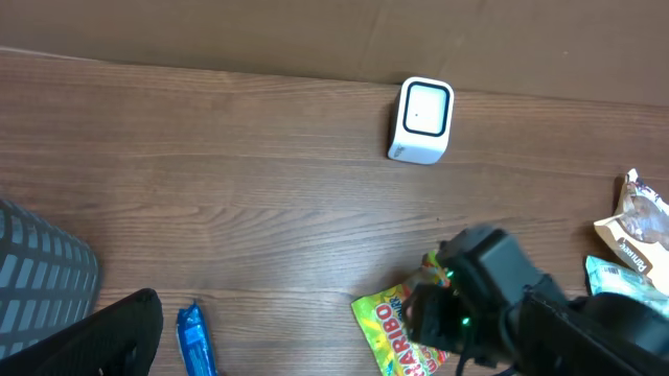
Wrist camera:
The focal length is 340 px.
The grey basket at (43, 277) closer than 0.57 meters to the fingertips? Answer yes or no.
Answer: yes
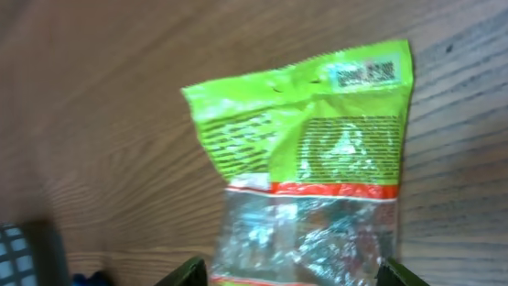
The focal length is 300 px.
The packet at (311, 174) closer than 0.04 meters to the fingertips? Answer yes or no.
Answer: no
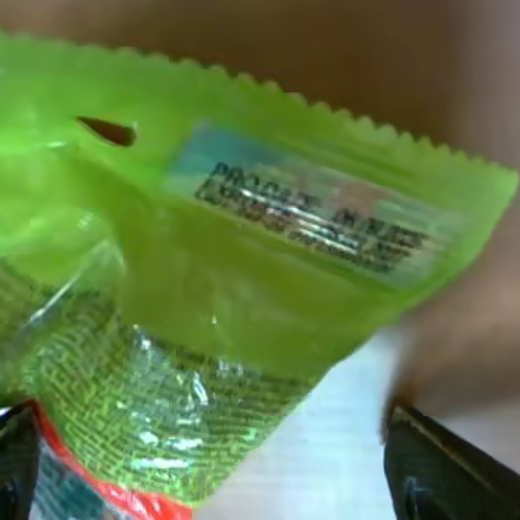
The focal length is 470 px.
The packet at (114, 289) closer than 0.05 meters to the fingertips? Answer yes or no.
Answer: yes
